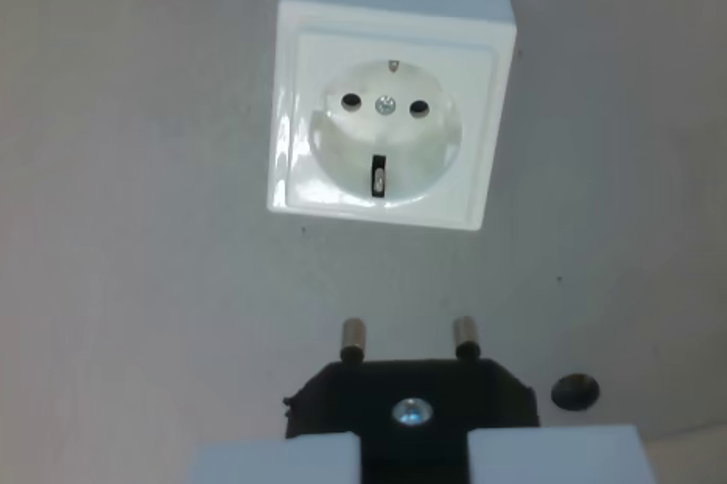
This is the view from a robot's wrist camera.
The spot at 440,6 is 4.1 cm above the table.
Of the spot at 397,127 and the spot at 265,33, the spot at 397,127 is higher.
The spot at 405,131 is 3.6 cm above the table.
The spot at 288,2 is 4.9 cm above the table.
